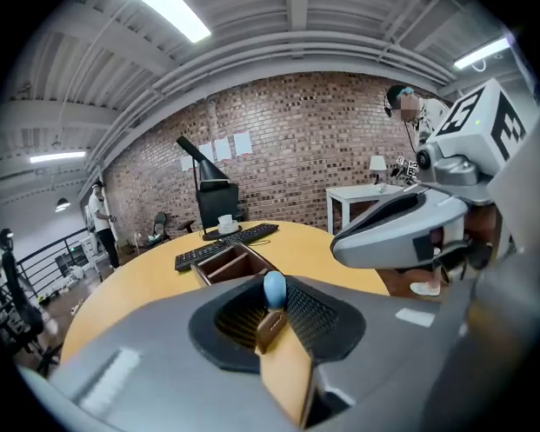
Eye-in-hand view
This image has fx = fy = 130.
### camera distance: the utility knife near [274, 289] less than pixel [262, 333]?
Yes.

### Tell me the distance from the viewpoint to pixel [172, 293]. I need it in inches. Just the number.
11.5

### camera to pixel [217, 185] distance pls
I need it in inches. Just the number.
56.8

### How do pixel [303, 113] and pixel [213, 244] compare, which is closer to the camera?
pixel [213, 244]

